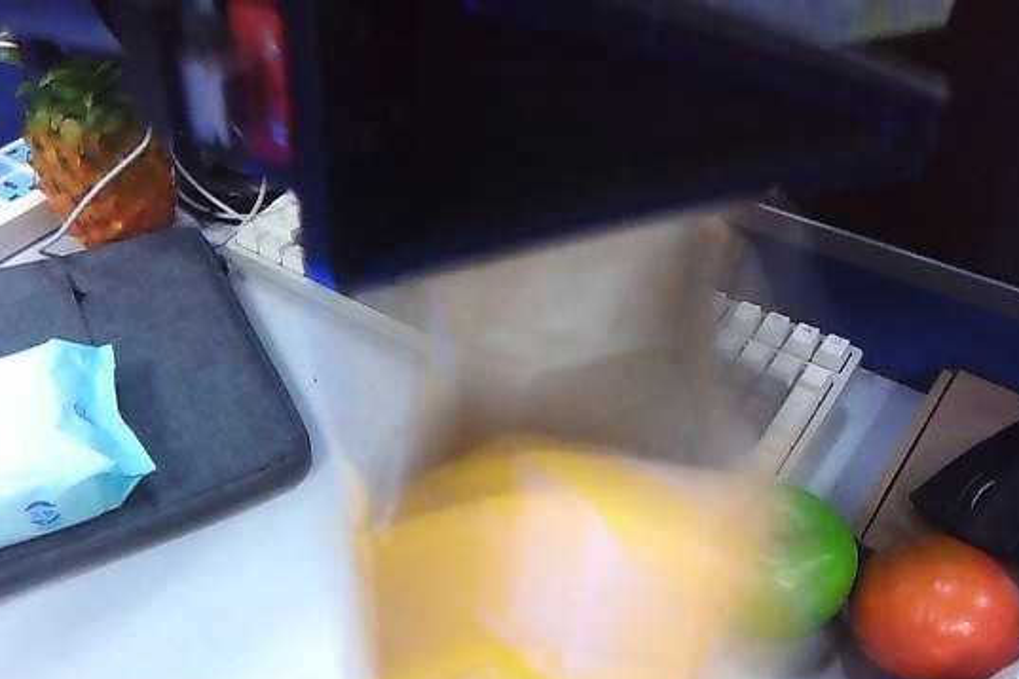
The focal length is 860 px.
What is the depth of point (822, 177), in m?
0.121
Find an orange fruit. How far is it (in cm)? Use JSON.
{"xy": [940, 605], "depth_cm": 40.2}
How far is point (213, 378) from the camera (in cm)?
57.5
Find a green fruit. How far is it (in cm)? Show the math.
Location: (805, 558)
Opposite edges: (791, 637), (822, 500)
Apparent span = √((822 − 791)² + (637 − 500)²) = 140 px
True span ≈ 7.2 cm
Distance = focal length × true span / apparent span = 860 × 7.2 / 140 = 44.2 cm
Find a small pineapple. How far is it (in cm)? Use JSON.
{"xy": [84, 126], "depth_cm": 61.8}
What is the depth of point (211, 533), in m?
0.522
